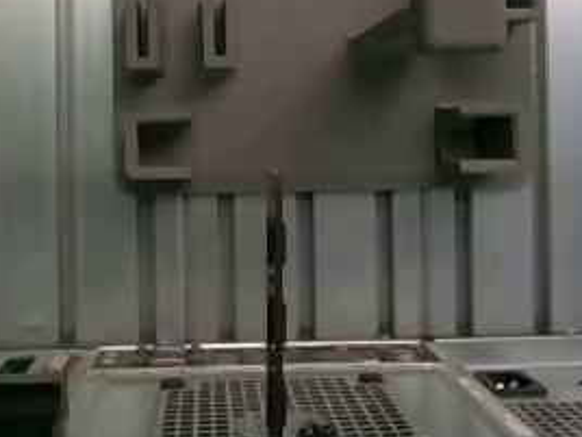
- How far does the spot at pixel 433,33 lie from the point of view of this shot (mm)?
- roughly 286 mm
- Give the depth of the spot at pixel 226,318 relative to the camera. Answer in mm.
- roughly 435 mm
- what depth is the spot at pixel 431,240 at
Answer in mm.
- roughly 441 mm
- How far off is the spot at pixel 433,33 from the spot at pixel 387,361 (mm)?
- roughly 164 mm
- Estimate, in the real 3D scene, the distance from the spot at pixel 226,318 to the spot at pixel 329,205. Answer in mm.
- roughly 76 mm
- depth from camera for the spot at pixel 329,205
Answer in mm.
- roughly 434 mm
